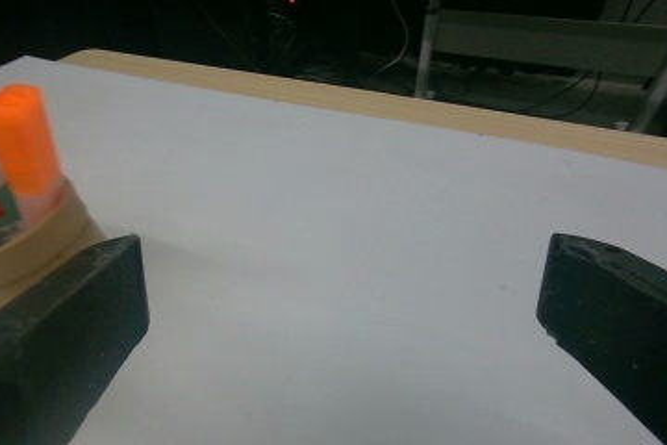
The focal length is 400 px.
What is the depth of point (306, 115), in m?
0.391
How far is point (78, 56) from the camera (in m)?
0.602
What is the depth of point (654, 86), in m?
1.237
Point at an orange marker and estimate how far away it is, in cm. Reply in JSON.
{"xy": [15, 115], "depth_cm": 15.0}
